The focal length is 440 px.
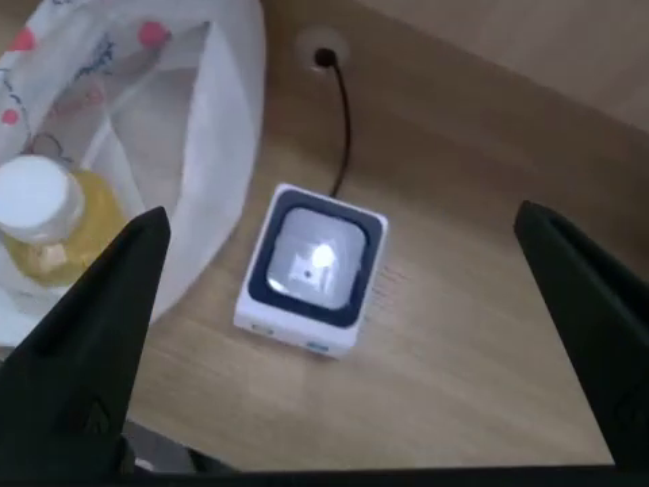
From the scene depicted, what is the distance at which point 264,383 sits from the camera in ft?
1.15

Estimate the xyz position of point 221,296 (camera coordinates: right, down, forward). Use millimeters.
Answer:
(-87, 45, 365)

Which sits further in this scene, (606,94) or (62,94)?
(606,94)

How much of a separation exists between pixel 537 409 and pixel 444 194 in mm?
208

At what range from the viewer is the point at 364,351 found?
372 mm

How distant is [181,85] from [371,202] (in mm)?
212

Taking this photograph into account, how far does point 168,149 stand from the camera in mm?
390

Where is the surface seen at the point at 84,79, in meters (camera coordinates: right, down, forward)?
(-0.210, -0.144, 0.372)

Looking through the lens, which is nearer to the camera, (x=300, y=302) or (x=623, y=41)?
(x=300, y=302)

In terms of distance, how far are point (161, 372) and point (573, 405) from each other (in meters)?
0.35

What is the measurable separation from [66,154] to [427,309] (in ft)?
1.13

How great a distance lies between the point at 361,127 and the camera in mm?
441

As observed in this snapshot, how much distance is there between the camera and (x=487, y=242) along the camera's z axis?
0.42m

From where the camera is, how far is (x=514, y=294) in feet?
1.36

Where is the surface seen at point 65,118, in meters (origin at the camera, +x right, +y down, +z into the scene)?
(-0.226, -0.109, 0.370)

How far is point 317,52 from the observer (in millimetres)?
463

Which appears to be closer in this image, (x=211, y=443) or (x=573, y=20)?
(x=211, y=443)

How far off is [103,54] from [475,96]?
372mm

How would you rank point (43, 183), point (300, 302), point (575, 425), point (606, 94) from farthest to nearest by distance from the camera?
1. point (606, 94)
2. point (575, 425)
3. point (300, 302)
4. point (43, 183)

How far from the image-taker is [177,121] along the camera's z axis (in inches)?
15.78

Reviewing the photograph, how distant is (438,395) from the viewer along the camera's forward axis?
0.37 m

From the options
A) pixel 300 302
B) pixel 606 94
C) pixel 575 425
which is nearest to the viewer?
pixel 300 302

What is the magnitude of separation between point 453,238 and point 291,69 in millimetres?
236
